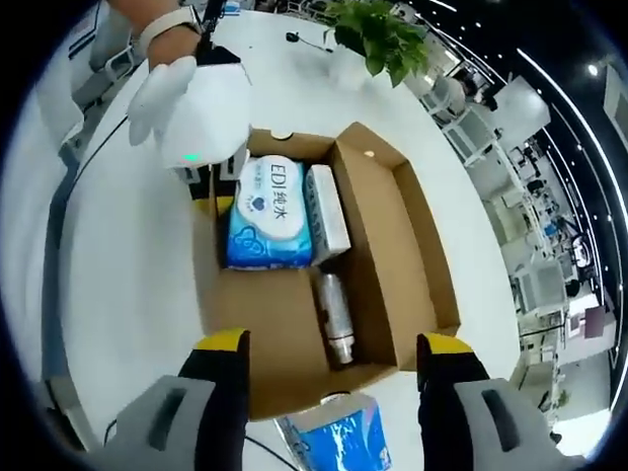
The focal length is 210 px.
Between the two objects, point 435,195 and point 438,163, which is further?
point 438,163

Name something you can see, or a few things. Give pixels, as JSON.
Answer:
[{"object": "white bench", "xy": [140, 298]}, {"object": "blue packet", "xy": [337, 439]}, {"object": "potted green plant", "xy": [377, 33]}]

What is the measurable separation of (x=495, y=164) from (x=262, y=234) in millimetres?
3119

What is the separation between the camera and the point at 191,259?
227 mm

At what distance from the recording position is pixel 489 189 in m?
2.175

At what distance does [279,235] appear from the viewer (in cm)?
21.7

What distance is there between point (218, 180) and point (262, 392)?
22.5cm

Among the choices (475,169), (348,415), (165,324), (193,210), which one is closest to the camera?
(348,415)

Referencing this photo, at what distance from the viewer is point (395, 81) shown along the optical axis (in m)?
0.482

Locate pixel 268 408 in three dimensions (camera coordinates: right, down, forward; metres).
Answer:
(-0.041, 0.148, 0.136)

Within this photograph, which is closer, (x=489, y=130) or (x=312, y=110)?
(x=312, y=110)

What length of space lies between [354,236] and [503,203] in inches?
188.02

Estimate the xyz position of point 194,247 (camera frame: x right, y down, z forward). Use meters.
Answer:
(-0.147, 0.014, 0.234)

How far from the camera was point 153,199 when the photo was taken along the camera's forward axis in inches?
9.05

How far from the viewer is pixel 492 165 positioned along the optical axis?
198.3cm

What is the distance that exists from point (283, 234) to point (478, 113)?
2.586m

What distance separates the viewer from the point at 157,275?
7.96 inches

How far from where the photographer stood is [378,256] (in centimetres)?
22.2
